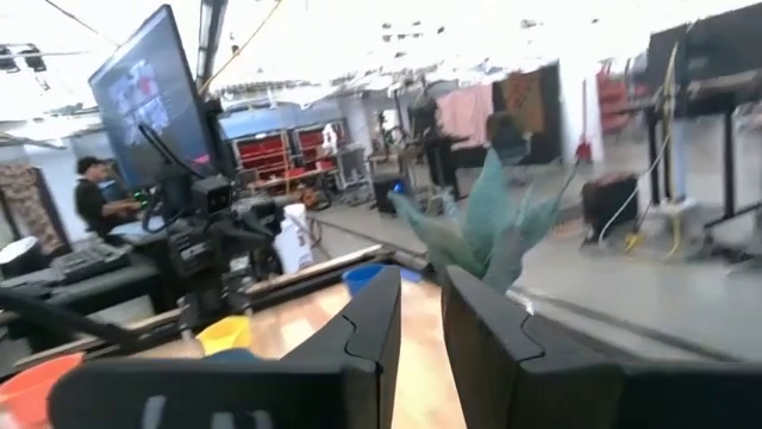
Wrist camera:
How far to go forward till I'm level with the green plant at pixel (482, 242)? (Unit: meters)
Estimated 0.279 m.
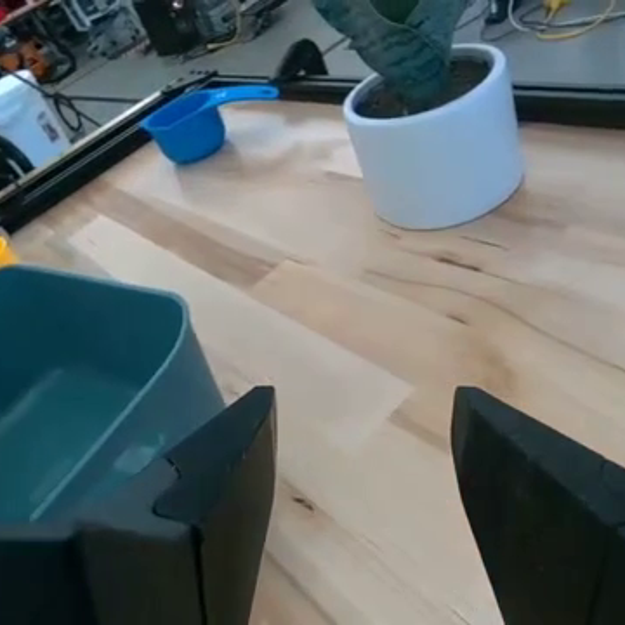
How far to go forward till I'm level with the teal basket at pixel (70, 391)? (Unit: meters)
Estimated 0.216 m.
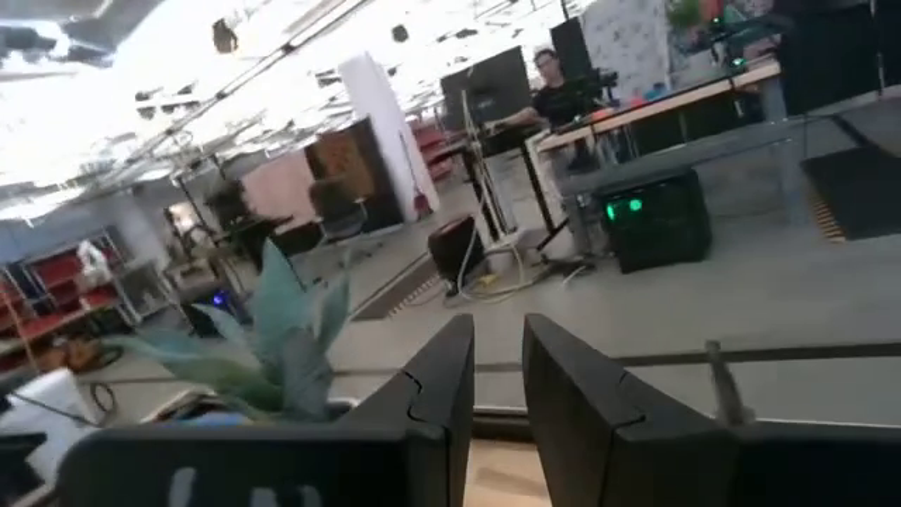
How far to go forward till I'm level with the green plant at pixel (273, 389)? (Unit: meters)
Estimated 0.198 m.
